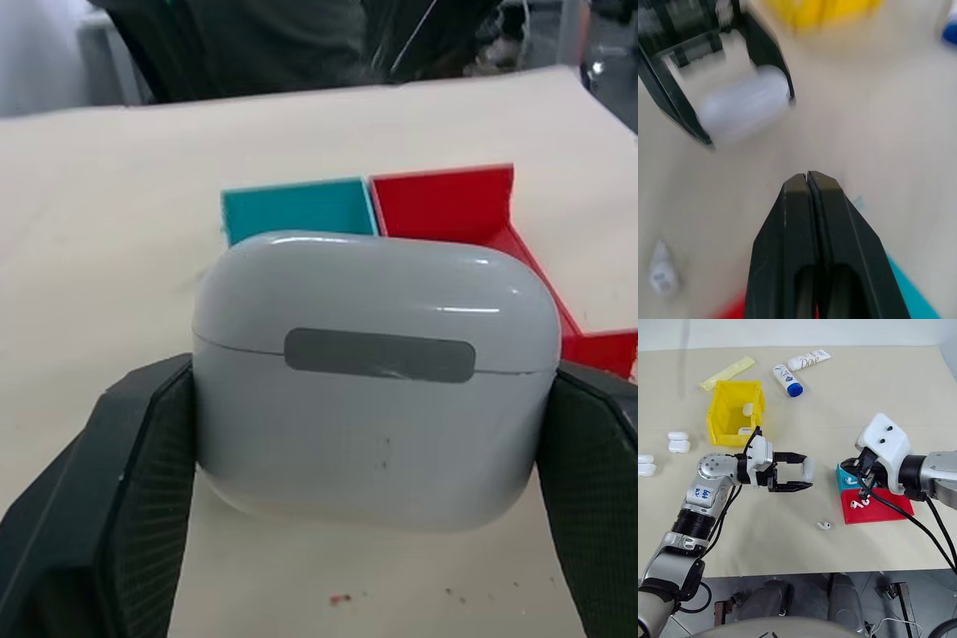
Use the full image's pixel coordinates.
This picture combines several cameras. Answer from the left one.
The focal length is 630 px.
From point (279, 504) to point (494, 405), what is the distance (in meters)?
0.034

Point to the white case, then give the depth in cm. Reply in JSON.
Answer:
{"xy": [375, 376], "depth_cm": 8.5}

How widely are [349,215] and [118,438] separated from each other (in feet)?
0.810

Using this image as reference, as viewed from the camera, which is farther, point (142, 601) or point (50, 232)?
point (50, 232)

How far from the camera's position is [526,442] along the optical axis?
9.0 cm

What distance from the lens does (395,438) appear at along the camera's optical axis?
86 millimetres

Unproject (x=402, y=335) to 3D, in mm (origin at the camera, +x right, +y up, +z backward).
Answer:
(11, -2, -83)

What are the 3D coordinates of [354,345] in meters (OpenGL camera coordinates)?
(0.005, -0.004, -0.084)

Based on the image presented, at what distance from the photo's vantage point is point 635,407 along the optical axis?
0.250 feet

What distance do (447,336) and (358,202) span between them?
0.229 m

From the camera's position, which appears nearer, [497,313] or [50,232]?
[497,313]

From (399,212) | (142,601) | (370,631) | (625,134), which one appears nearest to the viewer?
(142,601)

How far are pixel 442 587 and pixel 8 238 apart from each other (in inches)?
13.70

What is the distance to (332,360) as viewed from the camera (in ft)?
0.278

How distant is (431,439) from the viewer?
8.6 cm

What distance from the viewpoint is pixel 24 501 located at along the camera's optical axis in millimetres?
64

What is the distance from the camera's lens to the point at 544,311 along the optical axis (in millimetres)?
85

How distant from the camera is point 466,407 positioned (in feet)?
0.278
